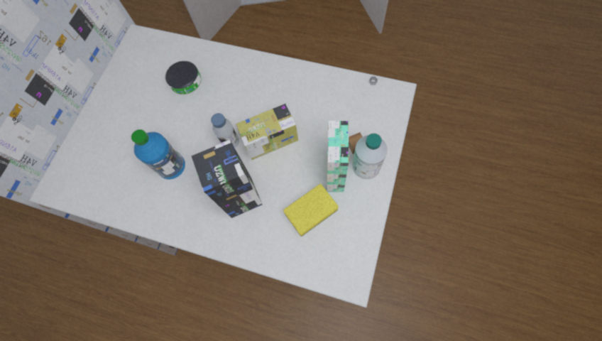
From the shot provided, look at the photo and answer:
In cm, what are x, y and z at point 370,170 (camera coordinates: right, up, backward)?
(14.9, -0.1, -75.9)

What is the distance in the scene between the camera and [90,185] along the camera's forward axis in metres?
0.847

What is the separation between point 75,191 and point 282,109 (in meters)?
0.529

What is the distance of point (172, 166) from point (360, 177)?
0.424 metres

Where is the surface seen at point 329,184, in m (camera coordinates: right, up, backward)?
(0.061, -0.029, -0.753)

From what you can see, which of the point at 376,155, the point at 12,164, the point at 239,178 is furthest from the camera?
the point at 12,164

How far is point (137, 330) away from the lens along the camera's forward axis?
1.567 metres

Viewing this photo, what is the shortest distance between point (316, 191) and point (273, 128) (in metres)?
0.166

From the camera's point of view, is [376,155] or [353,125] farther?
[353,125]

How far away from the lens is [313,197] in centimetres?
77.1

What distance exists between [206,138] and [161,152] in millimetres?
152

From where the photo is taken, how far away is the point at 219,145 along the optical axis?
2.099 ft

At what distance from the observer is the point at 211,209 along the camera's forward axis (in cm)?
80.8

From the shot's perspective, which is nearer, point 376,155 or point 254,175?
point 376,155

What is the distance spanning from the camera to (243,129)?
2.569 ft

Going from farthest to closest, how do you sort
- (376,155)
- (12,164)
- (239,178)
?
(12,164) → (376,155) → (239,178)

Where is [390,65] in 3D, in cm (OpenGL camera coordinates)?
(49.3, 57.9, -197.5)

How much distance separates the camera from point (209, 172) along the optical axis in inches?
24.52

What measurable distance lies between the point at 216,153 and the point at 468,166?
4.817ft

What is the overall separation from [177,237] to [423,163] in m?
1.321

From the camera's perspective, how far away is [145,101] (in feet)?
3.026

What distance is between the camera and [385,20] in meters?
2.088
